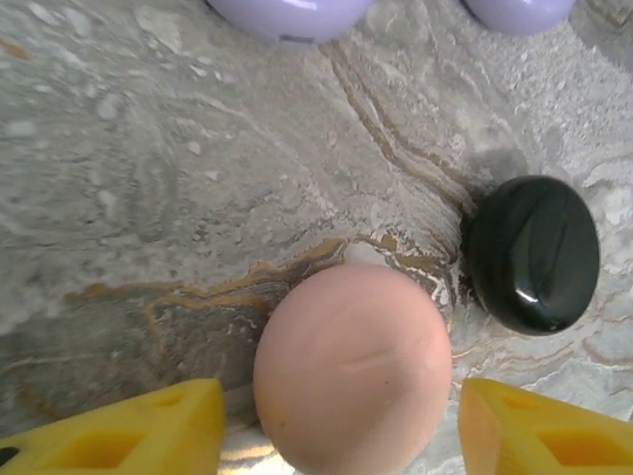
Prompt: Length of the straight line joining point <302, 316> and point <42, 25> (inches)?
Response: Approx. 3.0 inches

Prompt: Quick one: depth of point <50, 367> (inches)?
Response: Approx. 3.4 inches

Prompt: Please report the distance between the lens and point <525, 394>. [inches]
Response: Approx. 3.1 inches

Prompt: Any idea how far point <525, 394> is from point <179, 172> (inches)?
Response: Approx. 3.2 inches

